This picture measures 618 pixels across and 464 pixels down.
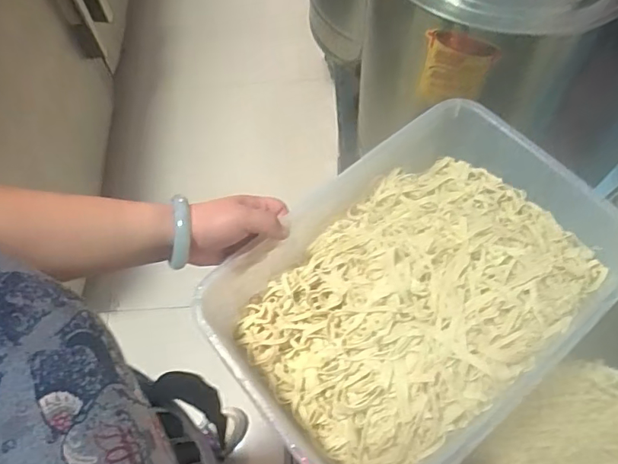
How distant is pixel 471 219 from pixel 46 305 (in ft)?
1.297

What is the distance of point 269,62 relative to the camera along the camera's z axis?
1.754 metres

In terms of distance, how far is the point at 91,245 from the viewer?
0.417m

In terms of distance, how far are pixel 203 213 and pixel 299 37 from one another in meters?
1.439

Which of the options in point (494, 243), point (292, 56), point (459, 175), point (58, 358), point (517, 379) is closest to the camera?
point (58, 358)

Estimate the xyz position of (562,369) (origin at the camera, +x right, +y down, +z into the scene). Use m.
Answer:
(0.275, 0.150, 0.541)

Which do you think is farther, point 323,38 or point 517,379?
point 323,38

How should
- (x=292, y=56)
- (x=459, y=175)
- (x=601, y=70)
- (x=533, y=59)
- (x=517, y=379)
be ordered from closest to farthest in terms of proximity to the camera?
1. (x=517, y=379)
2. (x=459, y=175)
3. (x=533, y=59)
4. (x=601, y=70)
5. (x=292, y=56)

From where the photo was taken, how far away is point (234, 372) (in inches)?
16.75

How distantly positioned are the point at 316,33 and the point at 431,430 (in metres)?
1.031

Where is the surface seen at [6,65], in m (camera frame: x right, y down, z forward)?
(-0.717, -0.393, 1.200)

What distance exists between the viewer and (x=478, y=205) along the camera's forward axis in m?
0.536

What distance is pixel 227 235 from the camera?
457 mm

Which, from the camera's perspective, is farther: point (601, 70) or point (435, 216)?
point (601, 70)

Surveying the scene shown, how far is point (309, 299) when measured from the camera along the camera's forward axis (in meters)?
0.514

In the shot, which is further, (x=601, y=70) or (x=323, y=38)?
(x=323, y=38)

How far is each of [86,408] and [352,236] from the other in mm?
335

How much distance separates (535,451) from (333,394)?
228 millimetres

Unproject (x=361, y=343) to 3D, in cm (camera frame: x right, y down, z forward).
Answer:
(4.7, 10.2, 45.5)

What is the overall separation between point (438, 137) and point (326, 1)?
2.463 ft

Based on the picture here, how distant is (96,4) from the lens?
1.391 meters

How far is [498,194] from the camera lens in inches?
21.57

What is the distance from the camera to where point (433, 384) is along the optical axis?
0.428 metres
